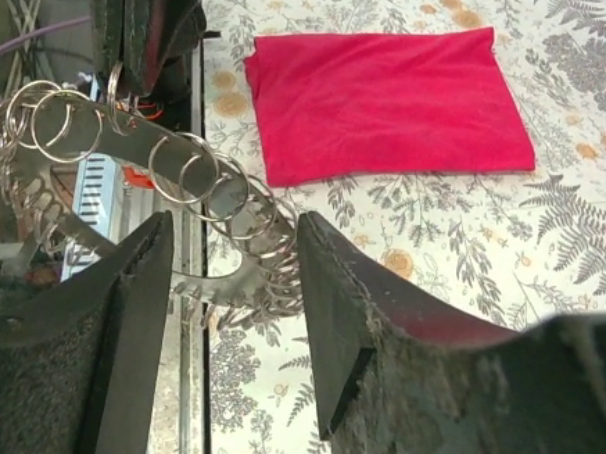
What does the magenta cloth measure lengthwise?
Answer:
0.293 m
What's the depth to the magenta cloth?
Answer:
0.607 m
